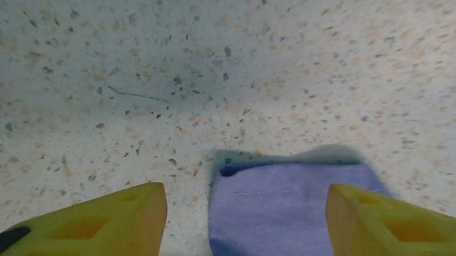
Quick one: lateral offset from the jaws to the lavender cloth located at [267, 226]? Reply in plain English. Answer: To be in line with the lavender cloth located at [267, 226], the fingertips should slide 0.4 in to the right.
fingertips to the lavender cloth located at [267, 226], forward component along the gripper's axis only? Reply in plain English. Answer: The forward distance from the fingertips along the gripper's pointing direction to the lavender cloth located at [267, 226] is 1.2 in.
